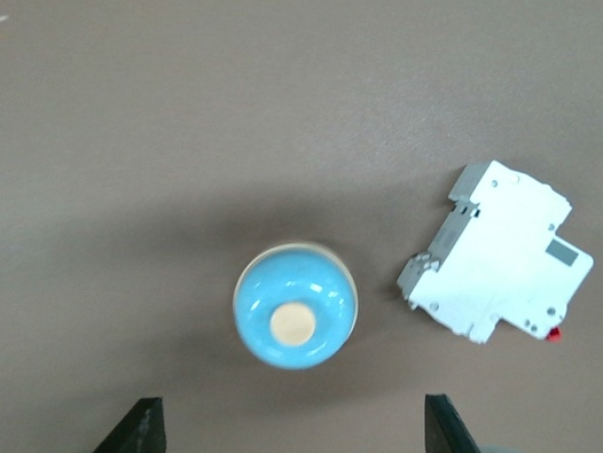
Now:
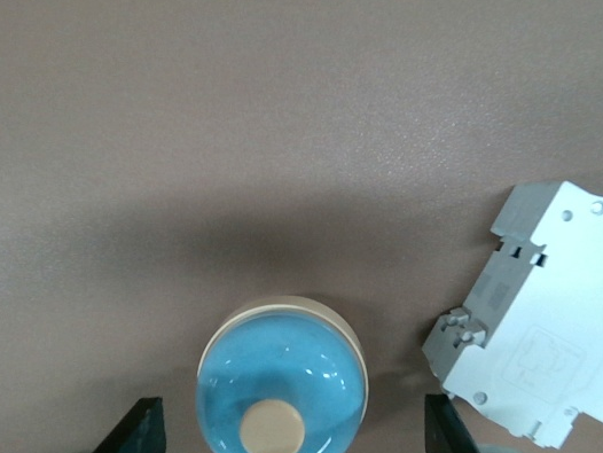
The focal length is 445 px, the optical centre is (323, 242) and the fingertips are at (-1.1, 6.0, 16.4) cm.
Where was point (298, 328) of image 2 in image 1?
[308, 258]
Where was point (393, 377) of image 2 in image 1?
[376, 302]
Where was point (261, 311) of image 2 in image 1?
[280, 249]
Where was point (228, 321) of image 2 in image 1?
[255, 259]
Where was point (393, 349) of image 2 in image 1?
[376, 281]
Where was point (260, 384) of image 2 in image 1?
[284, 293]
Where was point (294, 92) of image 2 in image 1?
[309, 91]
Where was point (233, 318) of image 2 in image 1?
[258, 256]
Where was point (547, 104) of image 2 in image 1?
[490, 108]
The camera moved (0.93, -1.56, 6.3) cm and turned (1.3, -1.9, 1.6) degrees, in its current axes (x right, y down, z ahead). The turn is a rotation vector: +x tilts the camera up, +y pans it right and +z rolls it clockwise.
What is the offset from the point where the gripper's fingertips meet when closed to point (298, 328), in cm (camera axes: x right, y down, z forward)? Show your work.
In image 1: (308, 258)
Lens distortion: small
Without the rotation = (308, 258) rotated by (-1.3, 1.9, -1.6) degrees = (323, 268)
Parallax in y = 268 - 328 = -60 px
Pixels from centre = 268 - 242 = 26 px
Depth = (focal length * move down - pixels from centre * move ahead) / parallax = (445 * (-1.56) - 26 * 6.3) / (-60) = (-694.2 - 163.8) / (-60) = -858 / (-60) = 14.3 cm
Right of the camera = (x - centre x) * depth / focal length = (298 - 323) * 14.3 / 445 = -0.8 cm
Down from the camera = (y - centre y) * depth / focal length = (328 - 242) * 14.3 / 445 = 2.8 cm
From the fingertips = (right, down, depth) - fingertips = (-0.8, 2.8, 14.3) - (-1.1, 6.0, 16.4) = (0.3, -3.2, -2.1) cm
Is that point where the fingertips would close? no
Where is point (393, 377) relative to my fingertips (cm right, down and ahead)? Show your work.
In image 1: (376, 302)
Lens distortion: small
Without the rotation = (376, 302) rotated by (-1.3, 1.9, -1.6) degrees = (393, 311)
Parallax in y = 311 - 377 = -66 px
Pixels from centre = 311 - 242 = 69 px
Depth = (focal length * move down - pixels from centre * move ahead) / parallax = (445 * (-1.56) - 69 * 6.3) / (-66) = (-694.2 - 434.7) / (-66) = -1128.9 / (-66) = 17.1 cm
Right of the camera = (x - centre x) * depth / focal length = (393 - 323) * 17.1 / 445 = 2.7 cm
Down from the camera = (y - centre y) * depth / focal length = (377 - 242) * 17.1 / 445 = 5.2 cm
From the fingertips = (right, down, depth) - fingertips = (2.7, 5.2, 17.1) - (-1.1, 6.0, 16.4) = (3.8, -0.8, 0.7) cm
Is that point where the fingertips would close? maybe
